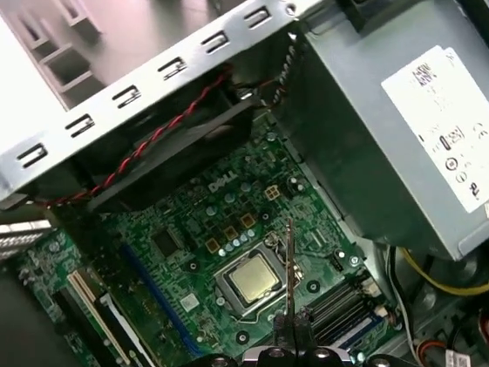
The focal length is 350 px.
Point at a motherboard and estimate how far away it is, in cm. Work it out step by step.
Pixel: (173, 282)
Edges: (72, 347), (340, 225)
Apparent span = sqrt((340 - 72)^2 + (347 - 225)^2) = 294 px
True span ≈ 25.0 cm
Depth = focal length * true span / apparent span = 350 * 25.0 / 294 = 29.8 cm
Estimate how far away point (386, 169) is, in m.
0.178
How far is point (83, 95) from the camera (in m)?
0.282
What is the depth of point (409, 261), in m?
0.286
